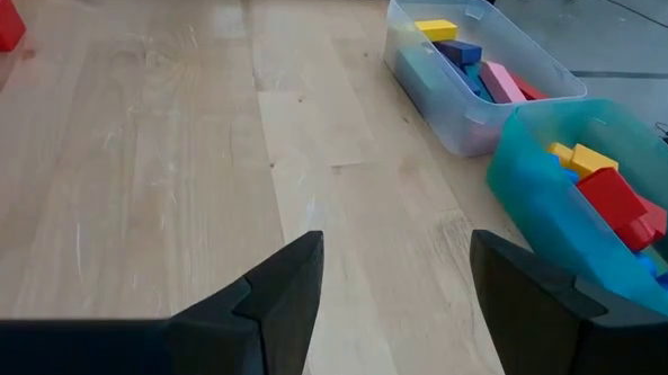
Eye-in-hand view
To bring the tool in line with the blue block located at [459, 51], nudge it right.
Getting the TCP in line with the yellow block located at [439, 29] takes three inches right and three inches up.
